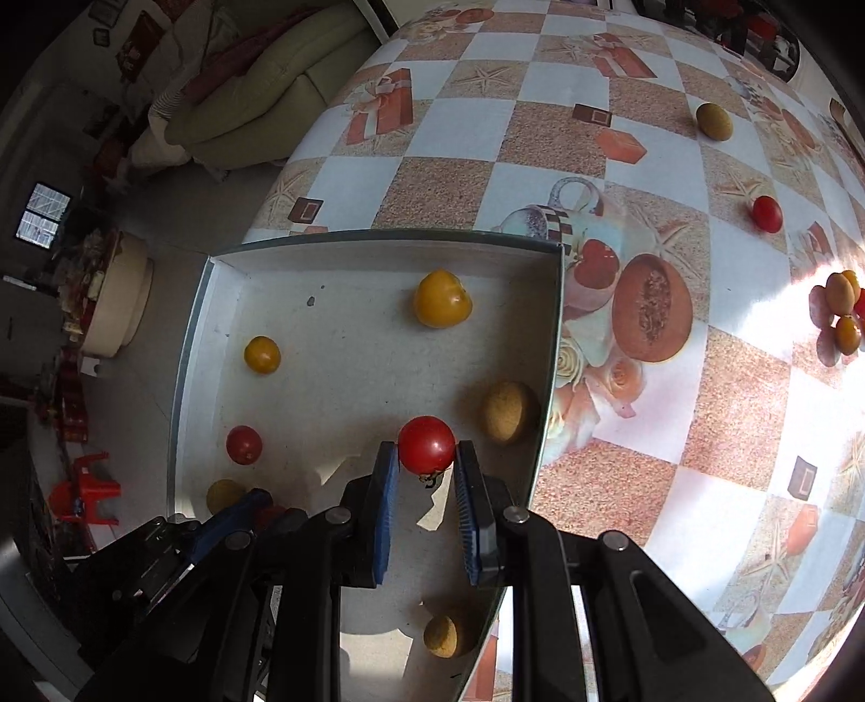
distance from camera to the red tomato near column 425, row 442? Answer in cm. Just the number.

11.5

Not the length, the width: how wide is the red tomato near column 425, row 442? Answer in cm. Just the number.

2.1

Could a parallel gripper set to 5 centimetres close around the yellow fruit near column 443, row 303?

Yes.

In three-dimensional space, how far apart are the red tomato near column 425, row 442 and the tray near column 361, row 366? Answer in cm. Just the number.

6.4

